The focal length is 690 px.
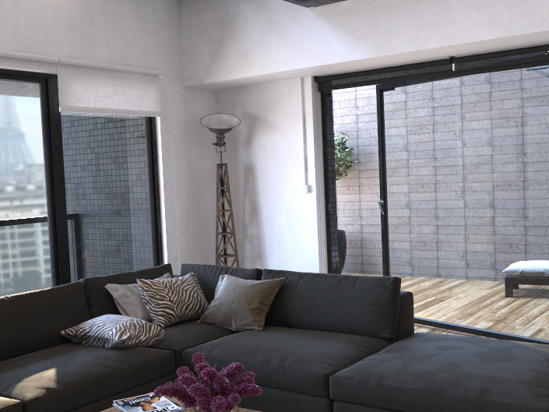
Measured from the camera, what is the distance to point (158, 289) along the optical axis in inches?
170

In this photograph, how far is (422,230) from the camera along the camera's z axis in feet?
18.9

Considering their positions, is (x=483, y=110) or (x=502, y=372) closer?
(x=502, y=372)

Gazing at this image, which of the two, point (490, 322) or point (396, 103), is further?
point (396, 103)

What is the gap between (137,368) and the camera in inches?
142

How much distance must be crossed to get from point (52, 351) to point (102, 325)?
0.30 metres

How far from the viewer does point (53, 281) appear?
4.72 m

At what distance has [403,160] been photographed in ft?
19.2

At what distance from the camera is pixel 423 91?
18.5ft

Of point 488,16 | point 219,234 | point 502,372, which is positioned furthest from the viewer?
point 219,234

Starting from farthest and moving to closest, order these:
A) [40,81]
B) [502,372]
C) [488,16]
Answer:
[40,81]
[488,16]
[502,372]

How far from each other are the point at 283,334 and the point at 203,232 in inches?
81.1

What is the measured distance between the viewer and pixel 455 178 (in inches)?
215

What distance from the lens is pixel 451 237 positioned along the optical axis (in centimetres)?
552

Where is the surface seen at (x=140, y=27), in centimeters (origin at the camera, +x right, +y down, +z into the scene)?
(-103, -137, 529)

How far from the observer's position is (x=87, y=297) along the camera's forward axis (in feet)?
14.1

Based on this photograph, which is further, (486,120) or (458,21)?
(486,120)

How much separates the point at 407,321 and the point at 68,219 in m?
2.44

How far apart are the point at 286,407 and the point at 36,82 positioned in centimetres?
275

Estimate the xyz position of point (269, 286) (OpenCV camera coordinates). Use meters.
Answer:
(-0.03, 0.49, 4.24)

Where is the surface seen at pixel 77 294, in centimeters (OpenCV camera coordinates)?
(-120, 54, 420)

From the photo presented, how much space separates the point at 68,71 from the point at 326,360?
2717 millimetres

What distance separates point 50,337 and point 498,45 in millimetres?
3282
